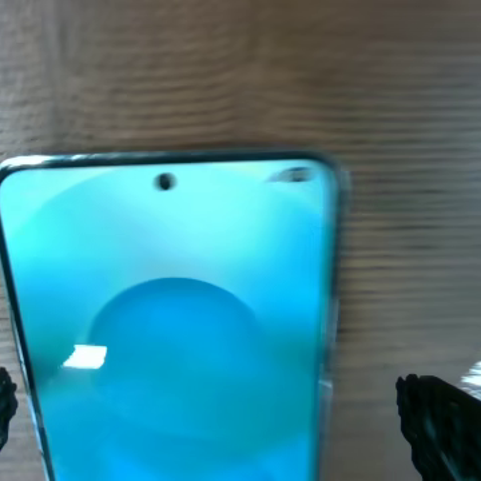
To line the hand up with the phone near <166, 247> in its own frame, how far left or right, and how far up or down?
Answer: 0.4 inches left and 1.2 inches up
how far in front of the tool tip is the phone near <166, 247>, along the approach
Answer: approx. 0.5 inches
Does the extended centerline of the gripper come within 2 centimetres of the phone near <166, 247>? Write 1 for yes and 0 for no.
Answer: 0
